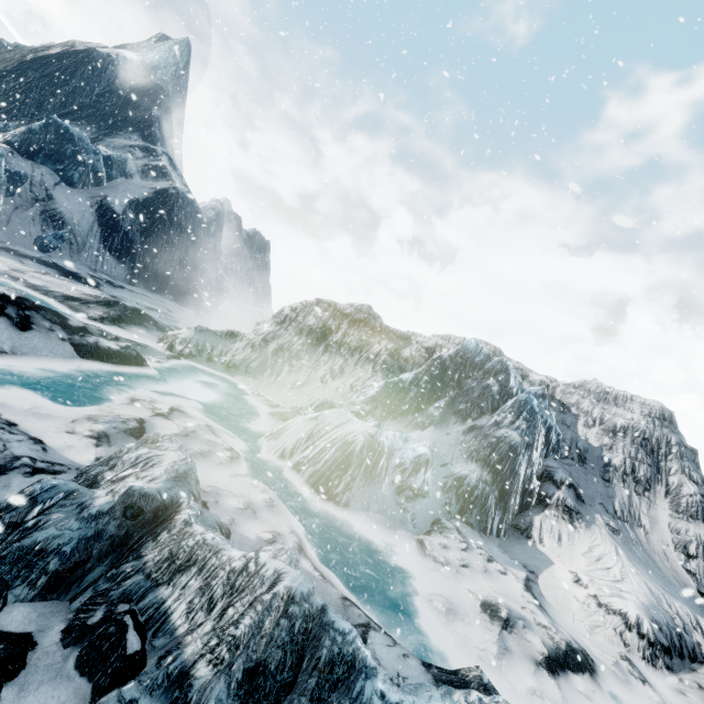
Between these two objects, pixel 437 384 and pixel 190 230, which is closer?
pixel 437 384

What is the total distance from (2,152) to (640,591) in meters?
37.6

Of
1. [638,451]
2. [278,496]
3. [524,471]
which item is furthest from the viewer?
[638,451]

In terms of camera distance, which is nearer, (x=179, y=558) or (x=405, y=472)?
(x=179, y=558)

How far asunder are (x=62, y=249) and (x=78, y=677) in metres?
30.4

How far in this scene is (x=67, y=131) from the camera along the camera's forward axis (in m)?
28.5

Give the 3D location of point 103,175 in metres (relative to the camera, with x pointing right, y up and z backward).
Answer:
(-21.57, 15.35, -30.61)

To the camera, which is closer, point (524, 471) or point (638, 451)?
point (524, 471)

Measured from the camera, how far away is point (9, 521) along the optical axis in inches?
101

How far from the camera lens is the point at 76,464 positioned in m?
4.30

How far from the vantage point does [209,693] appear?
1.92 m

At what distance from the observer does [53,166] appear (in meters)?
27.8

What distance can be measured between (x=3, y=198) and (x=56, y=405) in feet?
87.1

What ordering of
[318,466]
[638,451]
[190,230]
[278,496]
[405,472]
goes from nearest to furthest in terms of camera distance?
[278,496], [318,466], [405,472], [638,451], [190,230]

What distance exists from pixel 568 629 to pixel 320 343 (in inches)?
496

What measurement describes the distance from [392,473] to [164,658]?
21.2 feet

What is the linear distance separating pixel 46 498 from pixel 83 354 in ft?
22.9

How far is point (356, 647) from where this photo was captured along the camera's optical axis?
7.68 ft

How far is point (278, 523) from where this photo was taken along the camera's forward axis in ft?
17.0

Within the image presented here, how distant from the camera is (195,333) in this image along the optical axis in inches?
568

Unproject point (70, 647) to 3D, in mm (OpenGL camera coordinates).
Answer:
(-1602, -1683, -2006)

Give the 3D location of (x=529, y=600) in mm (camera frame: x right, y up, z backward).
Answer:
(2928, -4088, -5801)

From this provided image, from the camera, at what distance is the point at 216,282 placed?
1468 inches
